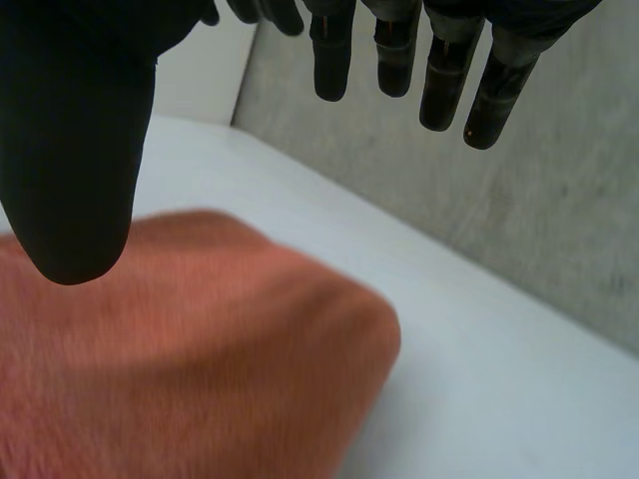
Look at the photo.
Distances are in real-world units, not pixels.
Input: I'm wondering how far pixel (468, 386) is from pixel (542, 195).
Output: The distance of pixel (542, 195) from pixel (468, 386) is about 345 mm.
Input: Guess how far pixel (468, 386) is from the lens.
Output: Looking through the camera, pixel (468, 386) is about 320 mm away.
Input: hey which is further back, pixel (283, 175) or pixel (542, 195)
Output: Of pixel (283, 175) and pixel (542, 195), the camera is farther from pixel (283, 175).
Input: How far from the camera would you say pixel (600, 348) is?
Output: From the look of it, pixel (600, 348) is 488 mm from the camera.
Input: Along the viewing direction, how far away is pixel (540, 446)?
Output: Along the camera's viewing axis, pixel (540, 446) is 286 mm out.
